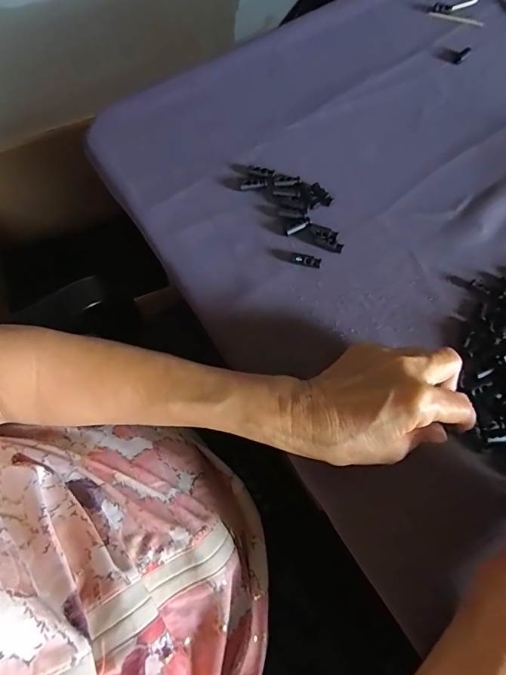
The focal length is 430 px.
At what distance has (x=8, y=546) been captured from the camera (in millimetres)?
201

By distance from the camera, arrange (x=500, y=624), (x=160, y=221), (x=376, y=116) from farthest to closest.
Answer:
(x=376, y=116)
(x=160, y=221)
(x=500, y=624)

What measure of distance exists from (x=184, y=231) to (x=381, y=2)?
0.356m

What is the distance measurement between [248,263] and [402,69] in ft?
0.921

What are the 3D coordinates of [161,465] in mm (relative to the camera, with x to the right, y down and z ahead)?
(-68, 94, 317)

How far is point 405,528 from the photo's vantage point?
31.7cm

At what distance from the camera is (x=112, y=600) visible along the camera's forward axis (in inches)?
8.78

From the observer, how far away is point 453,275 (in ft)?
1.174

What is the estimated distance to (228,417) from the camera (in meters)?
0.264

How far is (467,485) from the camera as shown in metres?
0.311

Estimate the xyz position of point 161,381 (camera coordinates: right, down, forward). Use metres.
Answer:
(-0.059, 0.028, 0.275)

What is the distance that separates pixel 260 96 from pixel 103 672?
46.0cm

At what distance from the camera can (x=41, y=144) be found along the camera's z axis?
725mm

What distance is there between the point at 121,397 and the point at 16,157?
25.74 inches

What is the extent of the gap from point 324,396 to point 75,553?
0.168 m

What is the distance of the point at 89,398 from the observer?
0.274 metres

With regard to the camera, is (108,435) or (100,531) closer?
(100,531)

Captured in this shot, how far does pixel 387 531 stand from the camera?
320 millimetres

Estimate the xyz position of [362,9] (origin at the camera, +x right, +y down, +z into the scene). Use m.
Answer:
(0.120, -0.358, 0.469)

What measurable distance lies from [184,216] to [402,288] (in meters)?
0.195

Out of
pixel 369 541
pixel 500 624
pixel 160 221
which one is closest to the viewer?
pixel 500 624

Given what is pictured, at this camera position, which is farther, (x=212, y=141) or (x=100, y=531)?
(x=212, y=141)
